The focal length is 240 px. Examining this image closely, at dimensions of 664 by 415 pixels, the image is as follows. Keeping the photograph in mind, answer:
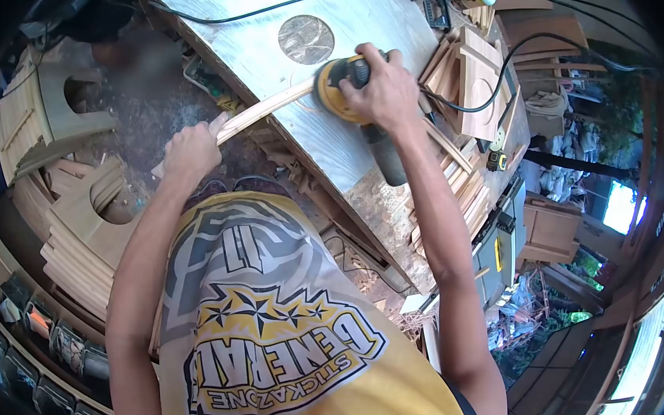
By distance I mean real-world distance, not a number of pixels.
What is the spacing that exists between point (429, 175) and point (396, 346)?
0.707 ft

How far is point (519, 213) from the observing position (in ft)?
3.227

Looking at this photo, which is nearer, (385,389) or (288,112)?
(385,389)

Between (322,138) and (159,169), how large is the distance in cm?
30.3

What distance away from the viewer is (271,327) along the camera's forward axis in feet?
0.767

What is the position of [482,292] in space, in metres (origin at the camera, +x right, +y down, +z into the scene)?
(0.806, 0.437, 1.052)

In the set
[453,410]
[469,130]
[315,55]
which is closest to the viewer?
[453,410]

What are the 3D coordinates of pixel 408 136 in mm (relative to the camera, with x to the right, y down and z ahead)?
(97, -92, 291)

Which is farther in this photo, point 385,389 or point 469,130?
point 469,130

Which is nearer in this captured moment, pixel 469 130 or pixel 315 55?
pixel 315 55

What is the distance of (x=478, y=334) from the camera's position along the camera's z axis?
22.4cm

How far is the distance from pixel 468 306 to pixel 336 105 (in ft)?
1.206

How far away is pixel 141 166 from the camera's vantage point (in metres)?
0.905

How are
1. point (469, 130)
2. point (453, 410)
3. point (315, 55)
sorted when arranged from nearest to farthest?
point (453, 410) → point (315, 55) → point (469, 130)

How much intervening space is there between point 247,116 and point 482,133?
49.8cm

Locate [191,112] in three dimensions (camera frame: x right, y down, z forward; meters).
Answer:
(-0.673, -0.475, 0.971)

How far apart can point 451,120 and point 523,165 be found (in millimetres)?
3886

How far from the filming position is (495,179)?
2.671ft

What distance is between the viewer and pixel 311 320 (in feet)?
0.839

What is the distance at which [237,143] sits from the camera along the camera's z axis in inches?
44.45

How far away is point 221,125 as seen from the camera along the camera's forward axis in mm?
349

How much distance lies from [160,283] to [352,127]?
439 millimetres

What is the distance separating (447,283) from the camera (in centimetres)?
31.3
